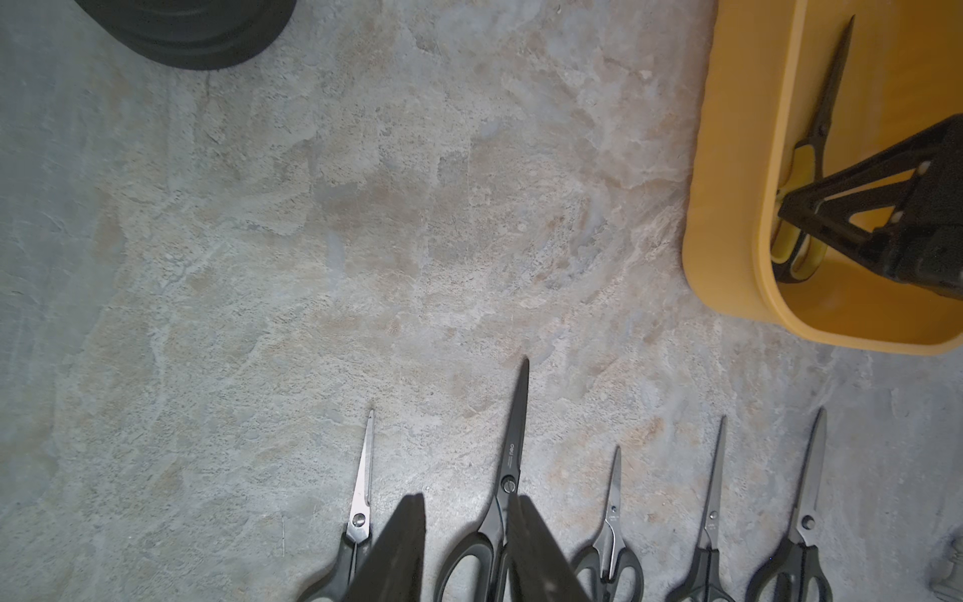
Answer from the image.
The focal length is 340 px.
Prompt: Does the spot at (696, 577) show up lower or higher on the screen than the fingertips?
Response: The spot at (696, 577) is lower in the shot.

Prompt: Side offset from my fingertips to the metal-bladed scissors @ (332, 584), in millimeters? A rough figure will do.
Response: That's 82 millimeters to the left.

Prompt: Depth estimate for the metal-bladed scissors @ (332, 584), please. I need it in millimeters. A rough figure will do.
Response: It's 197 millimeters away.

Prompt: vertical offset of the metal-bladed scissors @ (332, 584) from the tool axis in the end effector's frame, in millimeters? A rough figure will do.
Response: Shift 136 millimeters down.

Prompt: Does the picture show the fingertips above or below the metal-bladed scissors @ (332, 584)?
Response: In the picture, the fingertips are above the metal-bladed scissors @ (332, 584).

